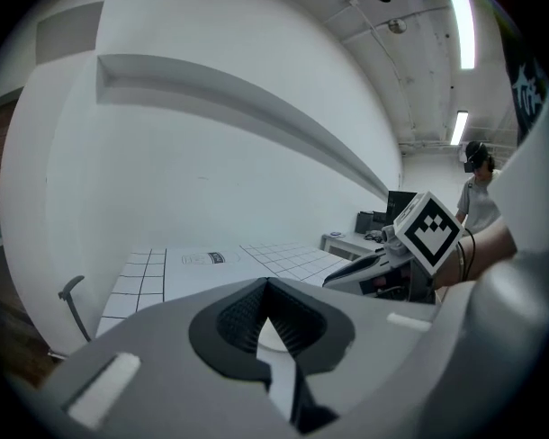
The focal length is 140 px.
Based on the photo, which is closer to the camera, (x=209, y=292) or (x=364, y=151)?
(x=209, y=292)

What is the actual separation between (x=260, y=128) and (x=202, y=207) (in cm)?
44.8

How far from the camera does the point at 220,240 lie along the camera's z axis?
580 mm

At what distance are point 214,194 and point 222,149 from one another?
0.192m

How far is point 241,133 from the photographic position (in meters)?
0.524

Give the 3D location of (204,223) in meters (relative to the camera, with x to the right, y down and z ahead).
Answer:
(-0.290, 0.018, 0.528)

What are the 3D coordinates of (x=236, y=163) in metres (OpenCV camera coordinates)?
(-0.165, -0.243, 0.547)

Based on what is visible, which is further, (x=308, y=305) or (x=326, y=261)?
(x=326, y=261)

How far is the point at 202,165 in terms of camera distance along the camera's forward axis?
1.556 ft

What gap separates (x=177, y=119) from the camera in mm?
373

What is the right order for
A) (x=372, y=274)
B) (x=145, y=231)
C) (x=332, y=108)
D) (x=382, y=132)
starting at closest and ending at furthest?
(x=372, y=274)
(x=145, y=231)
(x=332, y=108)
(x=382, y=132)

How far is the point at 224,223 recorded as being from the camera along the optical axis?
0.578 m

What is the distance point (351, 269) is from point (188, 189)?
1.855 ft

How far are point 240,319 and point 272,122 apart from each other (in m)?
0.741

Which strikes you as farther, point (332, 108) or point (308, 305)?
point (332, 108)

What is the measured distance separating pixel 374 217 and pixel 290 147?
1.080m

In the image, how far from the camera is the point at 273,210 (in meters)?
0.706

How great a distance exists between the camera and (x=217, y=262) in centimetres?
40.1

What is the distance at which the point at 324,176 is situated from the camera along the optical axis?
0.868 metres

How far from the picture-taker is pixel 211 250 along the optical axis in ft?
1.552

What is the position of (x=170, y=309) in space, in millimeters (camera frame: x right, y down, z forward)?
(-52, 47, 52)

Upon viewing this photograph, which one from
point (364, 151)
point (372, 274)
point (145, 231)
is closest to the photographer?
point (372, 274)

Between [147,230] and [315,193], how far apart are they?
35.48 inches
